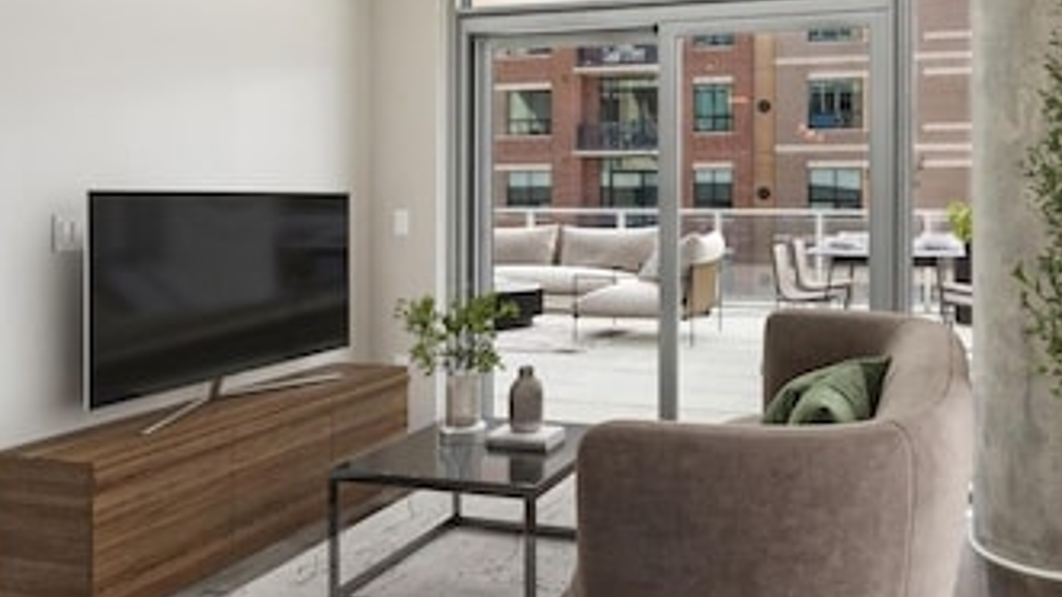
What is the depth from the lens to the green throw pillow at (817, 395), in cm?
255.3
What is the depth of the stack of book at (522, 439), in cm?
342.8
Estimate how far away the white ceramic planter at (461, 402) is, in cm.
352.5
